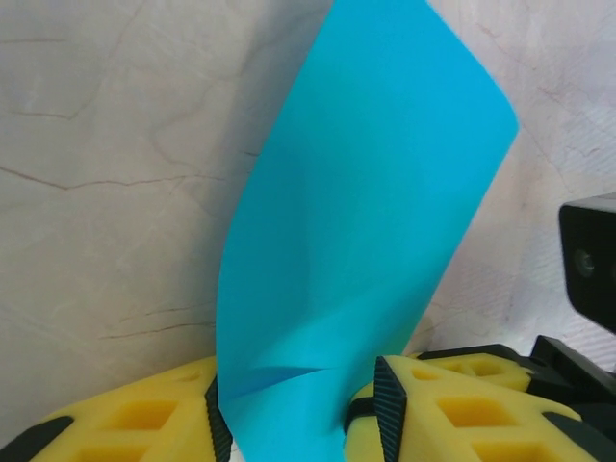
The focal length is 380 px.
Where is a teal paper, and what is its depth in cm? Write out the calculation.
Location: (392, 135)
Opposite edges: (237, 443), (446, 26)
Span in the image = √((446 - 237)² + (443 - 26)²) = 466 px
Real span ≈ 13.1 cm
Depth = focal length × real span / span in the image = 380 × 13.1 / 466 = 10.7 cm
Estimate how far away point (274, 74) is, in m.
0.08
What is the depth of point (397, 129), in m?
0.11
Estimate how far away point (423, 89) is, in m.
0.11
